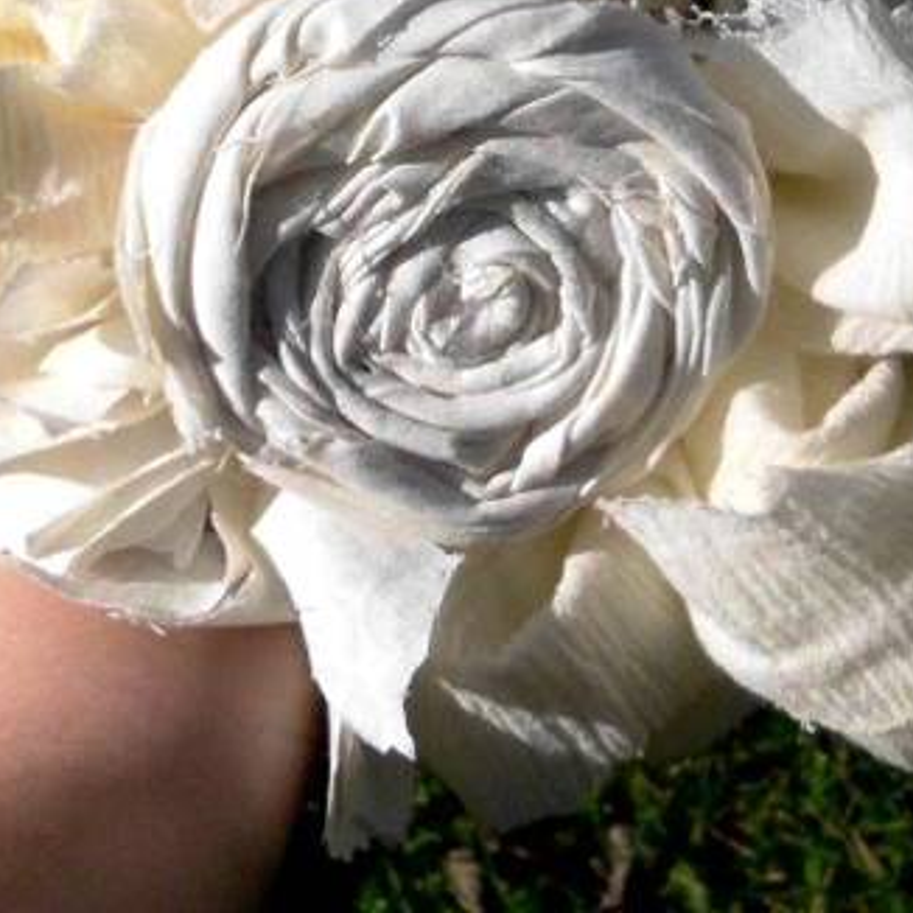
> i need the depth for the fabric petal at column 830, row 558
Around 0.494 meters.
